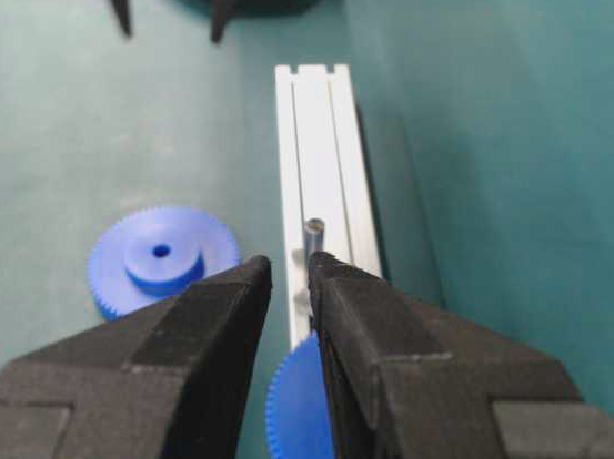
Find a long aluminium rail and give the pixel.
(320, 142)
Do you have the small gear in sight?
Yep
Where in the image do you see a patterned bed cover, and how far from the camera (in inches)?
I don't see the patterned bed cover anywhere in the frame.
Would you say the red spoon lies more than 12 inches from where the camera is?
No red spoon in view, so I can't say.
